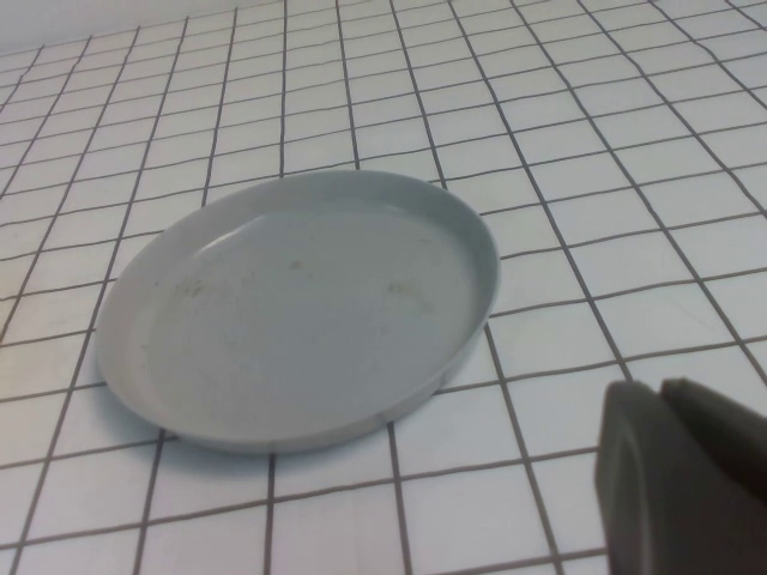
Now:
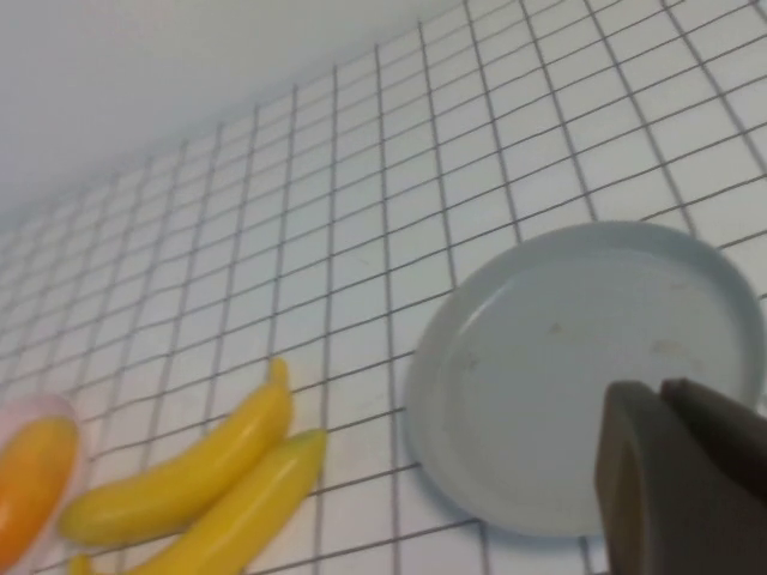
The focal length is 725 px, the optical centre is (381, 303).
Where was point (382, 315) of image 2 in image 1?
[112, 240]
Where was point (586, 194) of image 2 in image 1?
[358, 160]
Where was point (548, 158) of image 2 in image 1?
[330, 127]
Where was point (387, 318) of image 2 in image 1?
[116, 243]
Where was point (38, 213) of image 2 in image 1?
out of view
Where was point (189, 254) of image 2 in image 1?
out of view
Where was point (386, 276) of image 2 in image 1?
[129, 205]
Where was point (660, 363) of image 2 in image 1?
[392, 303]
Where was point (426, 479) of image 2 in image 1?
[109, 398]
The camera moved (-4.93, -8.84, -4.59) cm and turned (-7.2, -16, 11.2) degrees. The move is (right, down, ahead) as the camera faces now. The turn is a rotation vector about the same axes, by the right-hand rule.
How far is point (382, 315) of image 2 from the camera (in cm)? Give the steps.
Match in image 1: (112, 240)
Lens distortion: small
Corrected for the turn = (112, 240) rotated by (7.2, 16, -11.2) degrees = (307, 186)
Parallax in y = 186 - 315 = -129 px
Pixels from centre = 186 - 303 = -117 px
Depth = (focal length * move down - pixels from centre * move ahead) / parallax = (725 * (-8.84) - (-117) * (-4.59)) / (-129) = (-6409 - 537.03) / (-129) = -6946.03 / (-129) = 53.8 cm
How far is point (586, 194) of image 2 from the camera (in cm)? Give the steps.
Match in image 1: (358, 160)
Lens distortion: small
Corrected for the turn = (358, 160) rotated by (7.2, 16, -11.2) degrees = (527, 45)
Parallax in y = 45 - 194 = -149 px
Pixels from centre = 45 - 303 = -258 px
Depth = (focal length * move down - pixels from centre * move ahead) / parallax = (725 * (-8.84) - (-258) * (-4.59)) / (-149) = (-6409 - 1184.22) / (-149) = -7593.22 / (-149) = 51.0 cm
